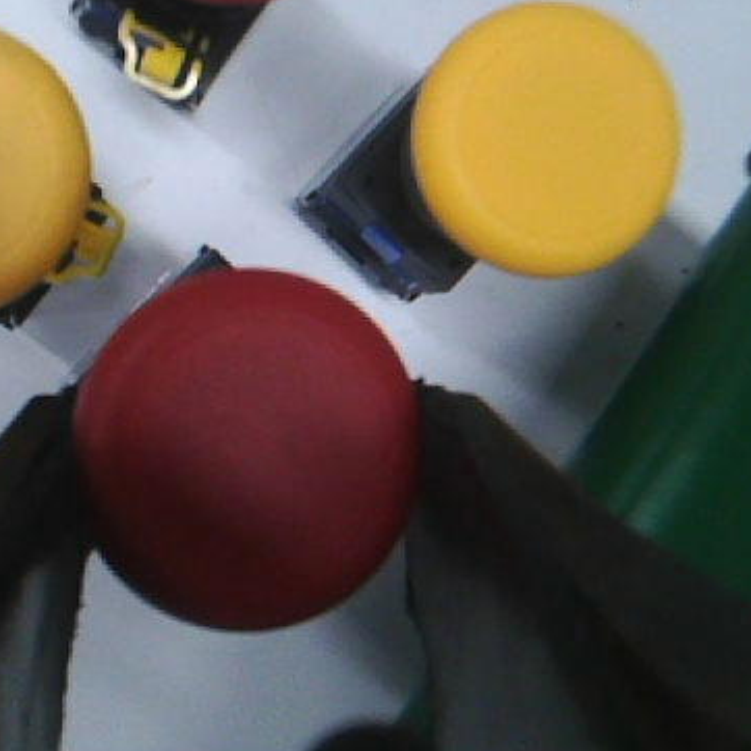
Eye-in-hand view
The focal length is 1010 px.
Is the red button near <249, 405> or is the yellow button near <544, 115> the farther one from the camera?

The more distant is the yellow button.

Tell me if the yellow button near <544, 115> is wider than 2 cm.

Yes.

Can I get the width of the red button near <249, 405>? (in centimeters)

Close to 3.9 cm.

